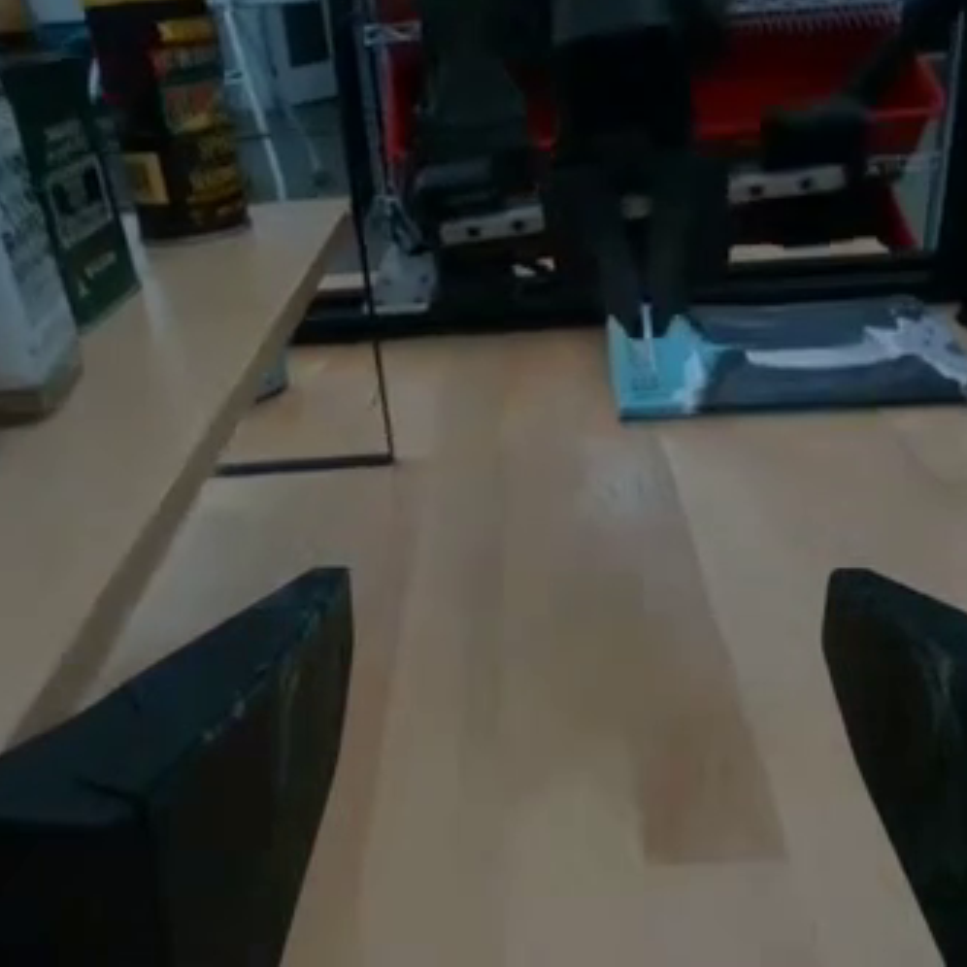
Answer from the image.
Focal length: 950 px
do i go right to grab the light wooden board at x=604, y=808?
Yes.
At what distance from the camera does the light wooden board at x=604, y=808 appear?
~30.1 centimetres.
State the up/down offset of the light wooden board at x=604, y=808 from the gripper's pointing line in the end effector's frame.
15.4 centimetres down.
